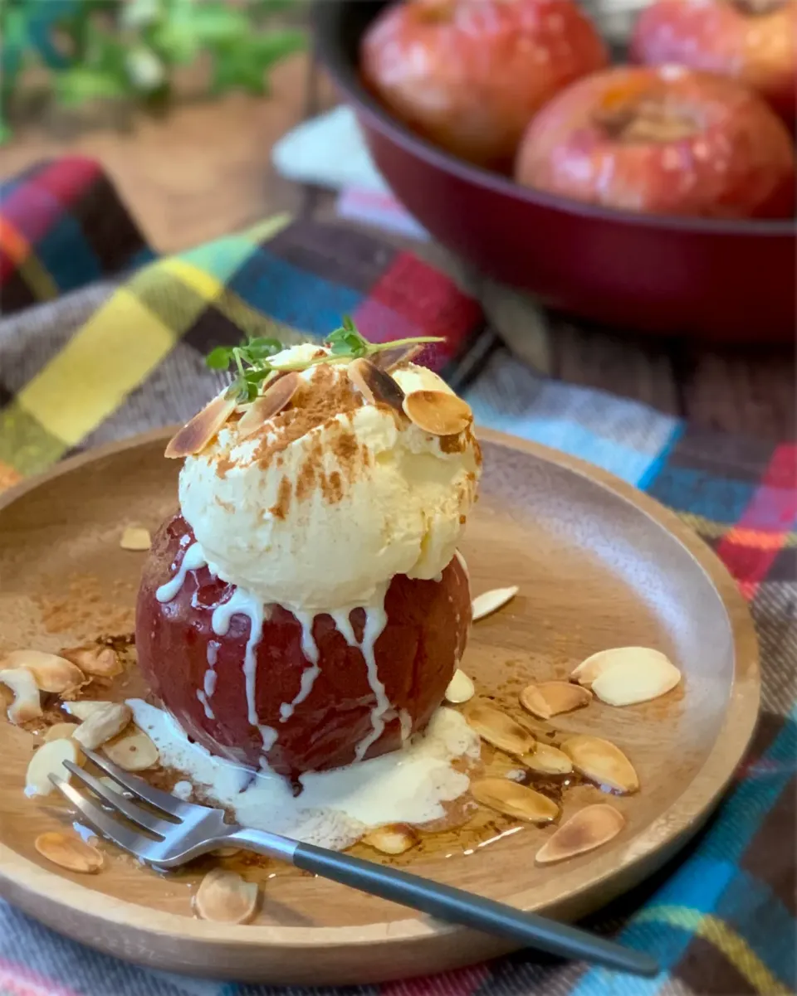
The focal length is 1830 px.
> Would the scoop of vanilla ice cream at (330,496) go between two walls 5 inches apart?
Yes
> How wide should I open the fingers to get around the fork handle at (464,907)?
0.3 inches
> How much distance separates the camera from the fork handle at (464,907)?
16.1 inches
